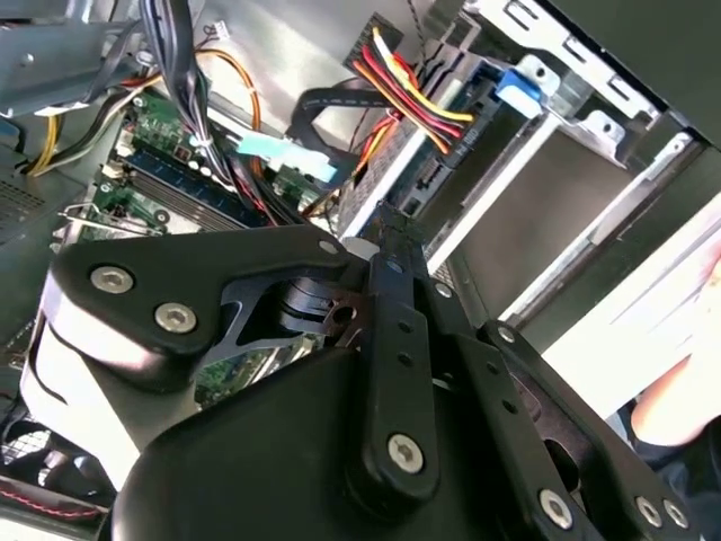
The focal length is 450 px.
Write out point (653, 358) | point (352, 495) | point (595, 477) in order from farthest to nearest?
point (653, 358)
point (595, 477)
point (352, 495)

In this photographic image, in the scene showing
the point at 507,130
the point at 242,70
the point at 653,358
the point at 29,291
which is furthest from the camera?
the point at 653,358

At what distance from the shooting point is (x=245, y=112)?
31.8 cm

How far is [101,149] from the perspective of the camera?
1.064 ft

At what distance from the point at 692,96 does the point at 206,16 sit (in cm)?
27.5

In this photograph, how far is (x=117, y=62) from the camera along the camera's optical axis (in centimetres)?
22.2

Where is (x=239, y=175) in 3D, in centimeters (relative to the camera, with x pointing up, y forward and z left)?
(5.6, 27.1, 7.2)

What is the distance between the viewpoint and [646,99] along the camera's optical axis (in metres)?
0.156

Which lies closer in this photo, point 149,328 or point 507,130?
point 149,328

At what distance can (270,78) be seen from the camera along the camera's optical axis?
310 millimetres

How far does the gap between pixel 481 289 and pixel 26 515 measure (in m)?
0.321

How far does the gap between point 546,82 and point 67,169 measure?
1.097 feet

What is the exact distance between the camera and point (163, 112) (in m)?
0.305

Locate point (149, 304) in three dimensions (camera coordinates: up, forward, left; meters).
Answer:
(-0.006, 0.072, 0.034)

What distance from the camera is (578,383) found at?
0.450m

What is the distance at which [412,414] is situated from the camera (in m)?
0.071

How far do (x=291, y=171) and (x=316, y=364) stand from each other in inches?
10.65

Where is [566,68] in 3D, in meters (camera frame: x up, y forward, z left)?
(0.073, 0.163, -0.076)

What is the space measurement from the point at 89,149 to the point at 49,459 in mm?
219

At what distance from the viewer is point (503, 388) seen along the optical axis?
0.288 feet

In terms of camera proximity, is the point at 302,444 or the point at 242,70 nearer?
the point at 302,444

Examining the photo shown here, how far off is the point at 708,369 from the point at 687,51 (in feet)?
1.365

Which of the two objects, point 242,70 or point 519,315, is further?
point 242,70
